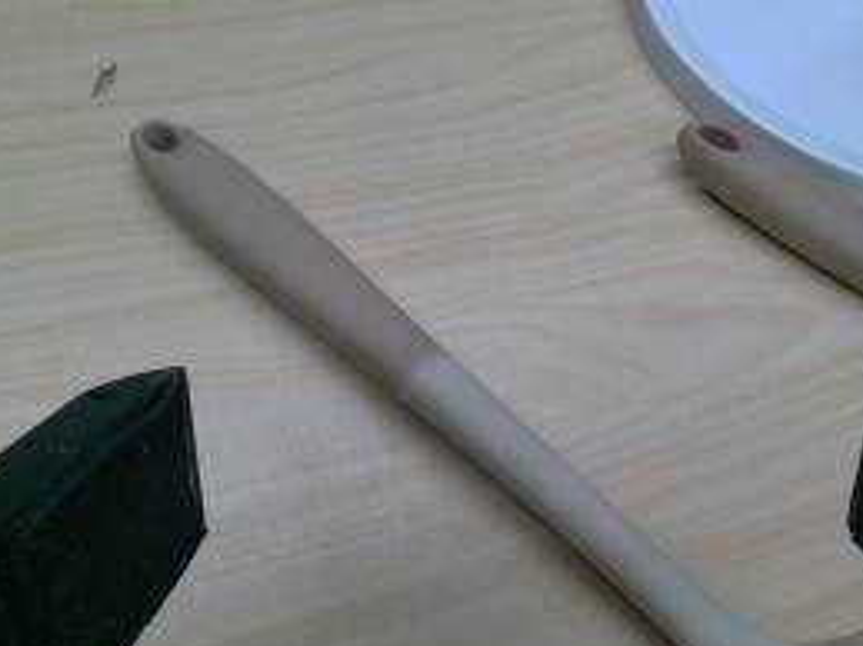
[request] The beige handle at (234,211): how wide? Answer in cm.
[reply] approximately 2.1 cm
